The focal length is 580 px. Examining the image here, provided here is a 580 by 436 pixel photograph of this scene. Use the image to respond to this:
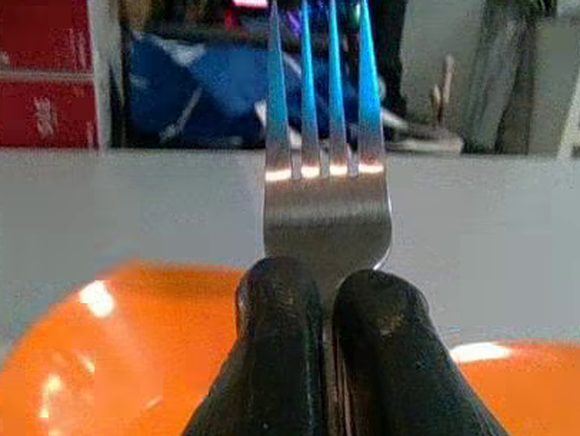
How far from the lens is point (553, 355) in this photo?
0.357 m

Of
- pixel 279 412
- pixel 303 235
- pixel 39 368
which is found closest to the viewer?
pixel 279 412

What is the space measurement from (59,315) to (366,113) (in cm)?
19.6

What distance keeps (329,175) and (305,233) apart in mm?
15

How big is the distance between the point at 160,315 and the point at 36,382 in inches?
3.53

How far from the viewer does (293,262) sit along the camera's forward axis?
0.101 metres

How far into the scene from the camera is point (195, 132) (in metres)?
0.872

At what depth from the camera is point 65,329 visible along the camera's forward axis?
26.3 centimetres

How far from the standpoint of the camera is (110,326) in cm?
28.4

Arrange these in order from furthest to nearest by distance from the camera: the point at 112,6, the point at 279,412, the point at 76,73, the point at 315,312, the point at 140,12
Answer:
the point at 140,12 > the point at 112,6 > the point at 76,73 > the point at 315,312 > the point at 279,412

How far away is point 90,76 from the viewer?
740mm

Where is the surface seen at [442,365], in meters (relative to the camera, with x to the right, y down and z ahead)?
(0.019, 0.018, 0.070)

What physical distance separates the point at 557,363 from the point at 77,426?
27.8 cm

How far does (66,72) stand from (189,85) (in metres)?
0.180

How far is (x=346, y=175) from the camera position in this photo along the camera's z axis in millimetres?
123

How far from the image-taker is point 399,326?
77 millimetres

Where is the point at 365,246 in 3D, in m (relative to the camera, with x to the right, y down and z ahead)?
(0.015, 0.006, 0.115)

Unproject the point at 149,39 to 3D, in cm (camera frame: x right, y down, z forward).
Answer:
(-20.4, -25.8, 85.7)

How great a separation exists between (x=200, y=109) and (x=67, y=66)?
198mm

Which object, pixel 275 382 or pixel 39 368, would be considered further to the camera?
pixel 39 368

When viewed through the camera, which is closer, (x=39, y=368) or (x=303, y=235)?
(x=303, y=235)

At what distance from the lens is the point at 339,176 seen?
0.404 ft

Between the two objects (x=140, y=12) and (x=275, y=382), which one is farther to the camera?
(x=140, y=12)
